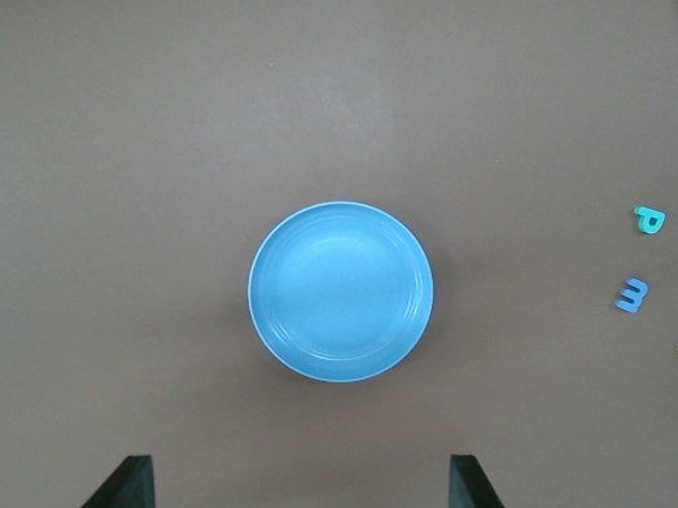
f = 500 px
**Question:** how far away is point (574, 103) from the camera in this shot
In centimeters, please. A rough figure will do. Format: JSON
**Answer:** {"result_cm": 54}

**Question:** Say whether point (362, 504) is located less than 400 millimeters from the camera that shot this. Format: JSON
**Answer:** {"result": false}

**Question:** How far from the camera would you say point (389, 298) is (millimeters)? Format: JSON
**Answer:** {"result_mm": 555}

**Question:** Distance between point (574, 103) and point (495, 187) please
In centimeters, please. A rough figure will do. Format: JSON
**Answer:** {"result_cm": 12}

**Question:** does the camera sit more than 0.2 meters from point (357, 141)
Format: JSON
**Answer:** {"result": true}

